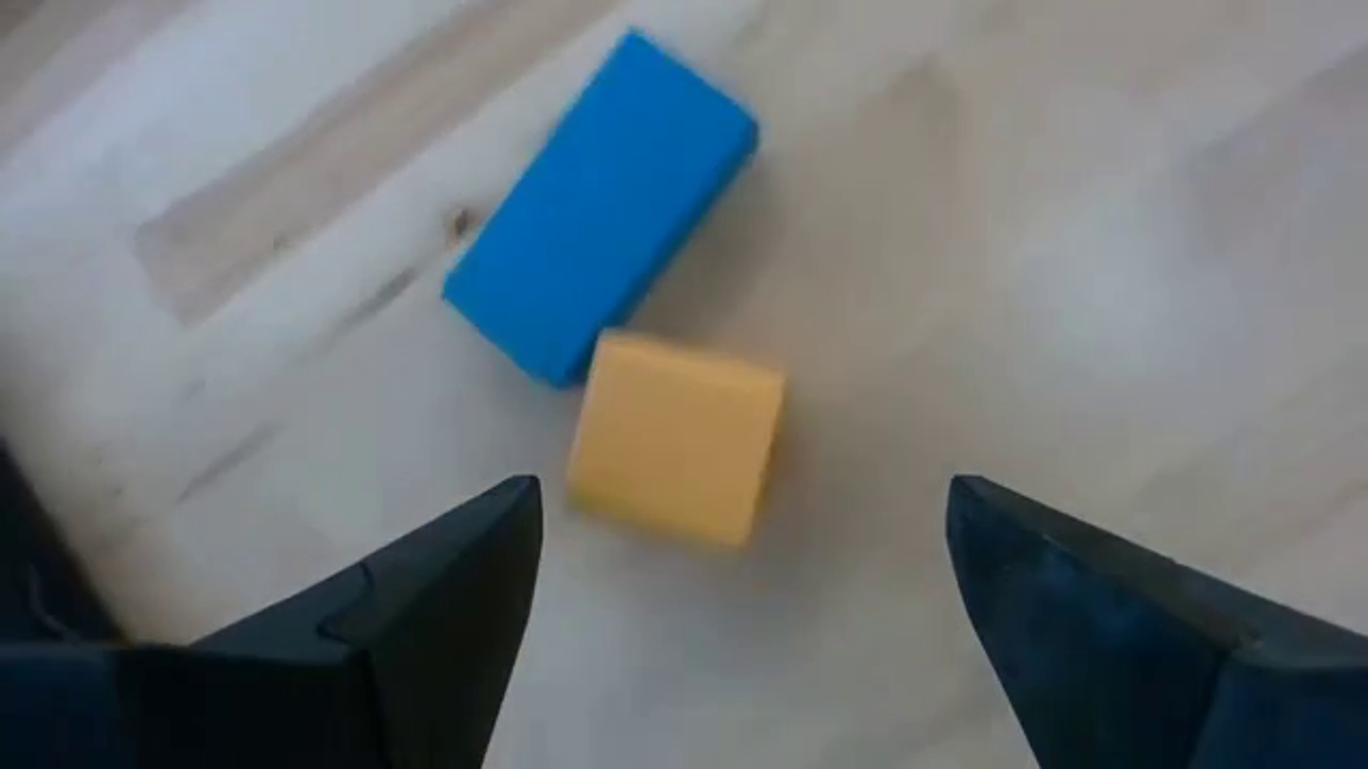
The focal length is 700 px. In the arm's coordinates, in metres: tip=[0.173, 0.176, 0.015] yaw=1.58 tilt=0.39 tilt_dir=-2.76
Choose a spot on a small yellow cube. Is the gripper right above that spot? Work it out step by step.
Small yellow cube: at (674, 436)
Where the gripper would land: (752, 511)
Offset right in the image ~ -0.012 m
Offset up in the image ~ 0.012 m
Image right, in the arm's axes = (cos(yaw), sin(yaw)) = (cos(1.58), sin(1.58)) = (-0.009, 1.000)
Image up, in the arm's axes = (-sin(yaw), cos(yaw)) = (-1.000, -0.009)
Move = offset right * image right + offset up * image up = -0.012 * (-0.009, 1.000) + 0.012 * (-1.000, -0.009) = (-0.012, -0.012) m
Goal = tip + move = (0.173, 0.176) + (-0.012, -0.012) = (0.161, 0.164) m
Distance to move = sqrt((-0.012)**2 + (-0.012)**2) = 0.017 m
Lined up (within 0.02 m)? 0.017 < 0.02, so yes
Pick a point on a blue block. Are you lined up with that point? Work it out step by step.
Blue block: at (603, 203)
Where the gripper would land: (752, 511)
Offset right in the image ~ -0.026 m
Offset up in the image ~ 0.052 m
Image right, in the arm's axes = (cos(yaw), sin(yaw)) = (cos(1.58), sin(1.58)) = (-0.009, 1.000)
Image up, in the arm's axes = (-sin(yaw), cos(yaw)) = (-1.000, -0.009)
Move = offset right * image right + offset up * image up = -0.026 * (-0.009, 1.000) + 0.052 * (-1.000, -0.009) = (-0.052, -0.026) m
Goal = tip + move = (0.173, 0.176) + (-0.052, -0.026) = (0.121, 0.150) m
Distance to move = sqrt((-0.052)**2 + (-0.026)**2) = 0.058 m
Lined up (within 0.02 m)? 0.058 >= 0.02, so no
